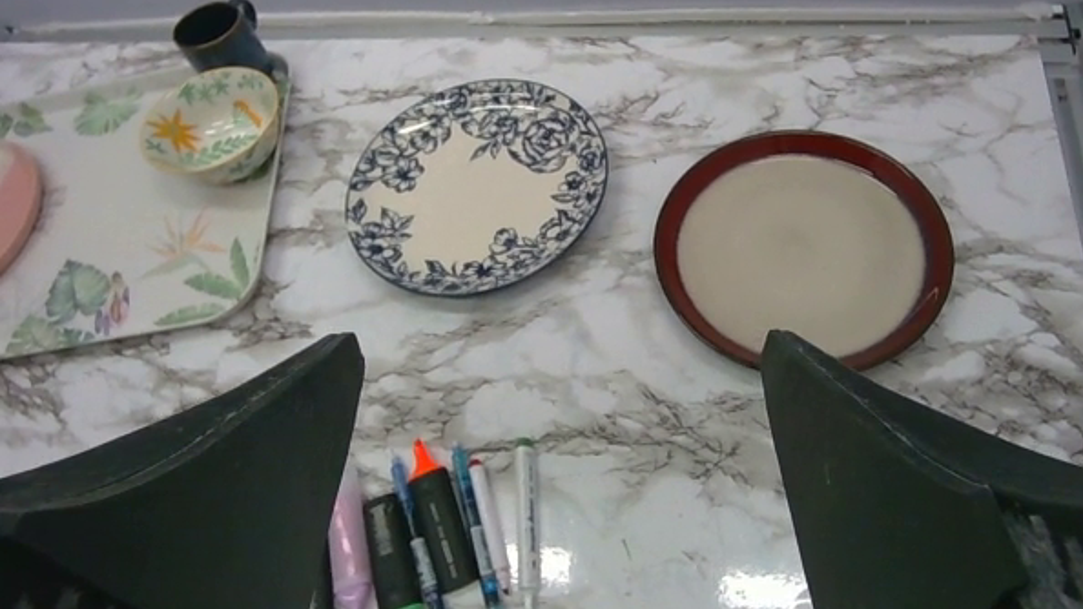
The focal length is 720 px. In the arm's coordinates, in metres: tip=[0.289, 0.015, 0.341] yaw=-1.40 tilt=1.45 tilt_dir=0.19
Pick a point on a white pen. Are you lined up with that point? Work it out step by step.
White pen: pixel (524, 456)
Going straight down, the gripper lands at: (665, 587)
Error right in the image ≈ -0.085 m
Error up in the image ≈ 0.080 m
Image right, in the arm's axes = (cos(yaw), sin(yaw)) = (cos(-1.40), sin(-1.40)) = (0.170, -0.985)
Image up, in the arm's axes = (-sin(yaw), cos(yaw)) = (0.985, 0.170)
Move = error right · image right + error up · image up = -0.085 · (0.170, -0.985) + 0.080 · (0.985, 0.170) = (0.064, 0.097) m
New position = tip + move = (0.289, 0.015) + (0.064, 0.097) = (0.353, 0.112) m
Distance to move = √(0.064² + 0.097²) = 0.116 m
Lined up (within 0.02 m)? 0.116 ≥ 0.02, so no
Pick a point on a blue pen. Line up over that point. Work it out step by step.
Blue pen: pixel (431, 593)
Going straight down, the gripper lands at: (665, 587)
Error right in the image ≈ -0.141 m
Error up in the image ≈ -0.001 m
Image right, in the arm's axes = (cos(yaw), sin(yaw)) = (cos(-1.40), sin(-1.40)) = (0.170, -0.985)
Image up, in the arm's axes = (-sin(yaw), cos(yaw)) = (0.985, 0.170)
Move = error right · image right + error up · image up = -0.141 · (0.170, -0.985) + (-0.001) · (0.985, 0.170) = (-0.025, 0.139) m
New position = tip + move = (0.289, 0.015) + (-0.025, 0.139) = (0.264, 0.154) m
Distance to move = √((-0.025)² + 0.139²) = 0.141 m
Lined up already (within 0.02 m)? 0.141 ≥ 0.02, so no
